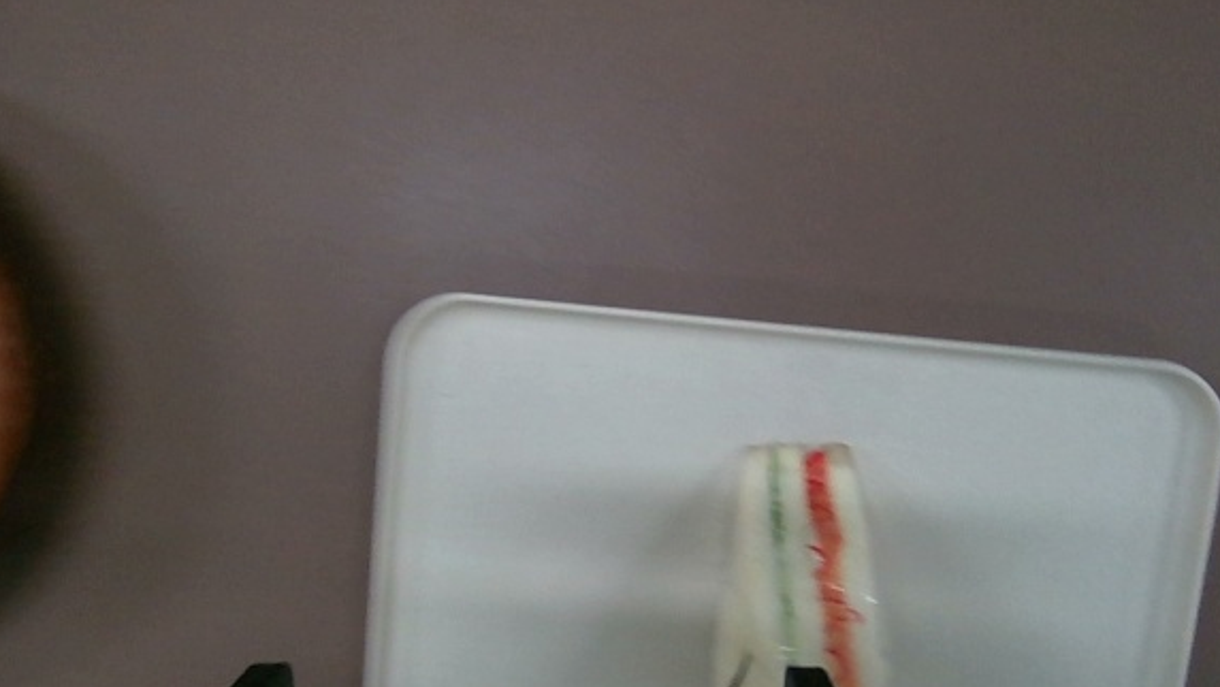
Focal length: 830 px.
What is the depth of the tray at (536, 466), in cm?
39.0
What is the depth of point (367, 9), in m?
0.374
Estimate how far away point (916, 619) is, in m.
0.387
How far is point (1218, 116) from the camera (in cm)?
36.3
